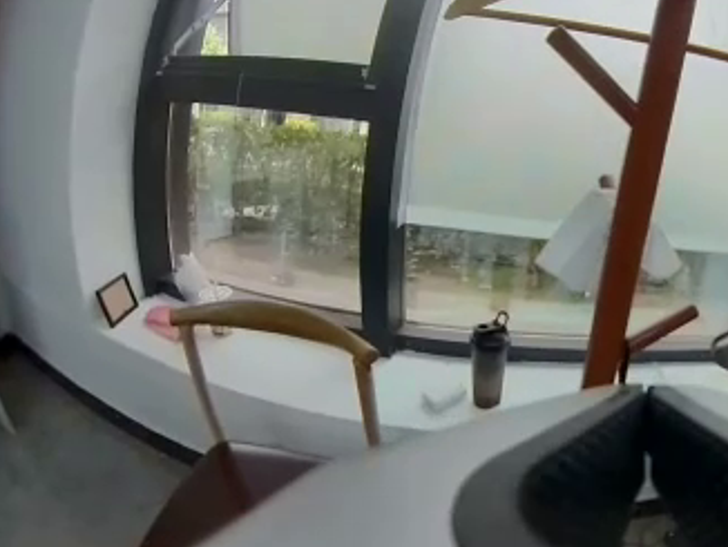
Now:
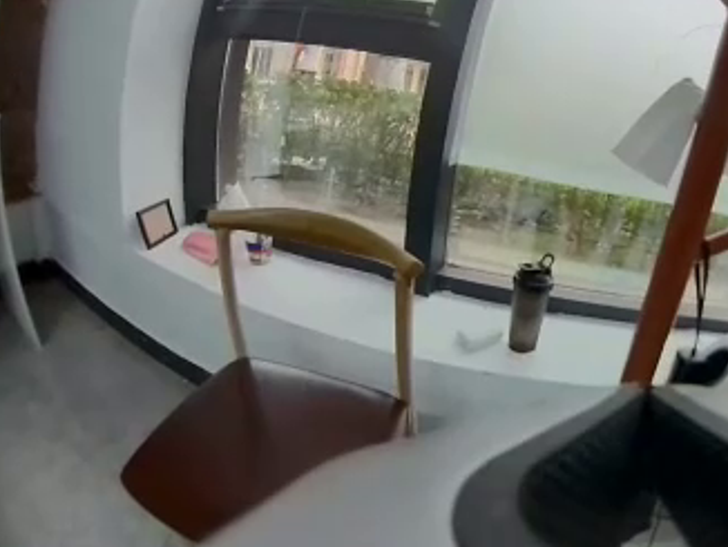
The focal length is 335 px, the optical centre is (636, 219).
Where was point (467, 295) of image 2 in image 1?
[429, 352]
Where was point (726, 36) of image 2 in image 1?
[631, 150]
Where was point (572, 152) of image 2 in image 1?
[519, 203]
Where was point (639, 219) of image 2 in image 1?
hidden
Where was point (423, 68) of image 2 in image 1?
[363, 126]
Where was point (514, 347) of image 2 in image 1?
[479, 404]
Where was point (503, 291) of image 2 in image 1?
[463, 346]
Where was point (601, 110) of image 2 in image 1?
[545, 159]
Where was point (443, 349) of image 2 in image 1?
[409, 412]
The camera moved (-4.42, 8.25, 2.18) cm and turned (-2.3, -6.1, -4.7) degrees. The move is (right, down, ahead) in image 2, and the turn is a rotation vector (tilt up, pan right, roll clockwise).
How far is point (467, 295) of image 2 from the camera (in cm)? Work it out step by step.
Same point in image 1: (429, 352)
Lens distortion: too large to triangulate
Estimated depth ~ 88.7 cm
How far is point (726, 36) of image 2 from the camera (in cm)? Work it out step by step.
Same point in image 1: (631, 150)
Lens distortion: too large to triangulate
Estimated depth ~ 25.0 cm
